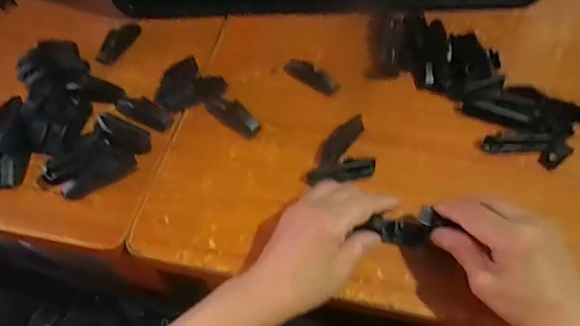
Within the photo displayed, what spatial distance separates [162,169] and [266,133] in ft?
0.388

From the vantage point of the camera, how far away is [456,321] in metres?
0.333

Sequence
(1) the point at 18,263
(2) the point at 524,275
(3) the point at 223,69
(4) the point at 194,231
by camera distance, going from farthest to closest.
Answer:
(1) the point at 18,263 > (3) the point at 223,69 > (4) the point at 194,231 > (2) the point at 524,275

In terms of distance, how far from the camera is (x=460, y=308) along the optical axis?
33.6 centimetres

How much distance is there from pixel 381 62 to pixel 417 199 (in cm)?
19.6

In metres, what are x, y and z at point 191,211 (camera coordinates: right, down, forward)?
(-0.098, 0.048, 0.393)

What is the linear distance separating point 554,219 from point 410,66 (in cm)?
23.4

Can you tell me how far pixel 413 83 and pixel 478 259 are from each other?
0.820 ft

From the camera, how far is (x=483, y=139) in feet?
1.436

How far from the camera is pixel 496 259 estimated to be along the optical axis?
1.004ft

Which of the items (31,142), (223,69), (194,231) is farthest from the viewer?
(223,69)

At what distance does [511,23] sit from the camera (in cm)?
56.4

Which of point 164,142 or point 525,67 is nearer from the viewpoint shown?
point 164,142

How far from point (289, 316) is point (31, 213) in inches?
11.15

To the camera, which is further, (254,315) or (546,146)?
(546,146)

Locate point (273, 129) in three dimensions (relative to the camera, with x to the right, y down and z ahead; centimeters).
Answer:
(-1.9, -3.8, 44.9)

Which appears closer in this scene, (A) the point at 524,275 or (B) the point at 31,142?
(A) the point at 524,275

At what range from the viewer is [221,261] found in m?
0.365

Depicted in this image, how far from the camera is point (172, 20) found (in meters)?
0.563

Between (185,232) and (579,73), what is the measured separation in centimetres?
51.8

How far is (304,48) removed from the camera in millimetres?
530

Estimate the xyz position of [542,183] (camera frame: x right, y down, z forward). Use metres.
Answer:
(0.263, 0.021, 0.413)

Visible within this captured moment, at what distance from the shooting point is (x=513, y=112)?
0.447 metres
